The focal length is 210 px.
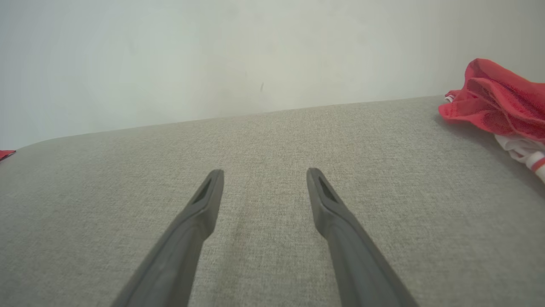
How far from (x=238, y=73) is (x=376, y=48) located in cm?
27.1

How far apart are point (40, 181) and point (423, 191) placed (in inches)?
14.77

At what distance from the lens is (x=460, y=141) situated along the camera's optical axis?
6.88 inches

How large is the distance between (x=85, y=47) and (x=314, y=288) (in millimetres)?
662

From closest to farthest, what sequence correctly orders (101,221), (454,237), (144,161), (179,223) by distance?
(179,223) < (454,237) < (101,221) < (144,161)

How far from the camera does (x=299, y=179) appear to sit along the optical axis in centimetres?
16.3

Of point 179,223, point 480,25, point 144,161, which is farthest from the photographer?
point 480,25

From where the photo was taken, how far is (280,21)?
14.91 inches

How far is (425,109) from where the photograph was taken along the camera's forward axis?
9.51 inches

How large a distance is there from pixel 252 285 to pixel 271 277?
0.035 feet

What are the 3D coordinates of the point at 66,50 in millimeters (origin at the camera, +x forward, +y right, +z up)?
(467, -487, 278)

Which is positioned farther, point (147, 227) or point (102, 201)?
point (102, 201)

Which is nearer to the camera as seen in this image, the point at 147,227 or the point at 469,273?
the point at 469,273

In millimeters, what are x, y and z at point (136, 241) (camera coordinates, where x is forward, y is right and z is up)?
(138, -91, -50)

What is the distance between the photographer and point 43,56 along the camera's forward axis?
482 millimetres

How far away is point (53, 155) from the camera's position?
0.28 meters

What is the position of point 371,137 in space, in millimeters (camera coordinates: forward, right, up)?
(200, 95, 30)

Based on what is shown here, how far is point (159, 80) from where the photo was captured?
1.561ft

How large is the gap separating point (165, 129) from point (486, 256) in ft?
1.12

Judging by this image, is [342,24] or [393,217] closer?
[393,217]

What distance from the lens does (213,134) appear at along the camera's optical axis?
261 mm

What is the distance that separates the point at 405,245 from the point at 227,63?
447 mm

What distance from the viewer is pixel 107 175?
8.34 inches
